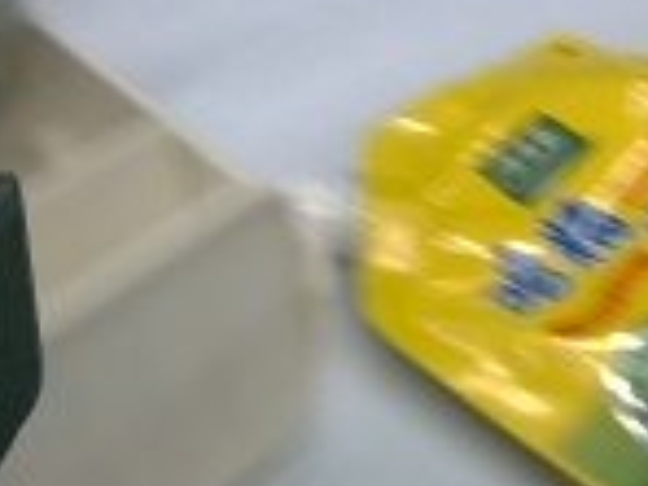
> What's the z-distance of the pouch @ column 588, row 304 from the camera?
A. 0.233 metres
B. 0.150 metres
A. 0.233 metres
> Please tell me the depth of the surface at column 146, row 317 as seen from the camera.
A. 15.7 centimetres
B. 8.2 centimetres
A. 15.7 centimetres
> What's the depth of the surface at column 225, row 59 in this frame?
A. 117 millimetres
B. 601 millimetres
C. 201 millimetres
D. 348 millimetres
D. 348 millimetres
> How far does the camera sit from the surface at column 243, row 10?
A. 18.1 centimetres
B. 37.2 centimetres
B. 37.2 centimetres
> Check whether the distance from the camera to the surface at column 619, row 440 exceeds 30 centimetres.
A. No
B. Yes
A. No
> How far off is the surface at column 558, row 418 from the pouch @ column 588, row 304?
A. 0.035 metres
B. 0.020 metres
A. 0.035 metres
